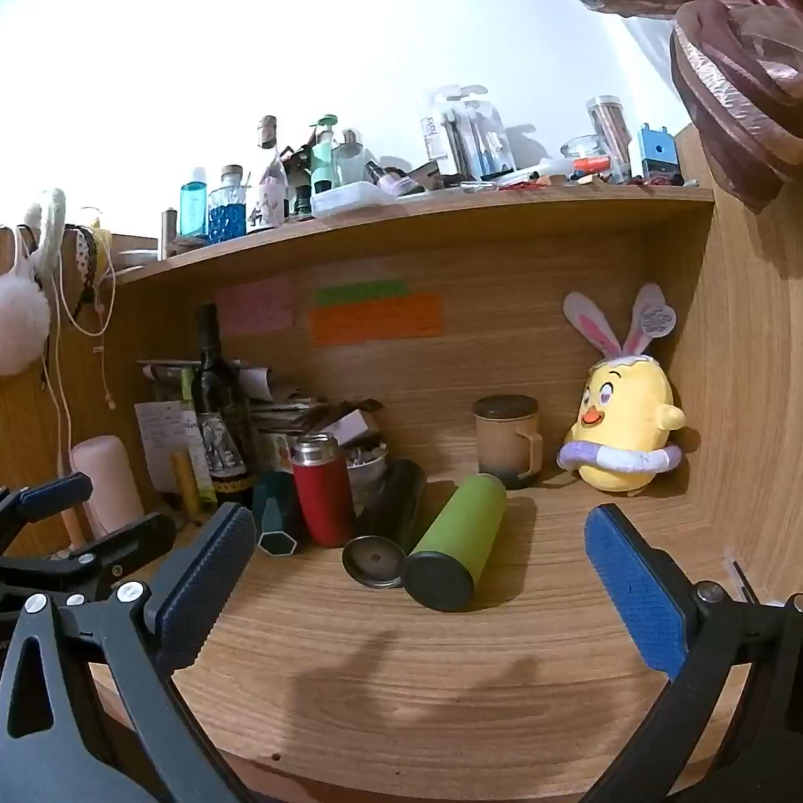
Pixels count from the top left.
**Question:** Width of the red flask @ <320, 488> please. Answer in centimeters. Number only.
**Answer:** 6.0

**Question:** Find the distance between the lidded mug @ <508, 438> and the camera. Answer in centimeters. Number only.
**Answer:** 50.9

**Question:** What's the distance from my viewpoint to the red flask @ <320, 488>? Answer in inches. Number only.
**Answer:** 16.3

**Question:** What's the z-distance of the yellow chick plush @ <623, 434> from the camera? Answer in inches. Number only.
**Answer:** 16.6

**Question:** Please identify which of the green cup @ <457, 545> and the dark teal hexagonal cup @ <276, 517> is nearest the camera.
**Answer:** green cup

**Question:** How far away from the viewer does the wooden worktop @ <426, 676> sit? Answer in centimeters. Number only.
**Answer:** 24.1

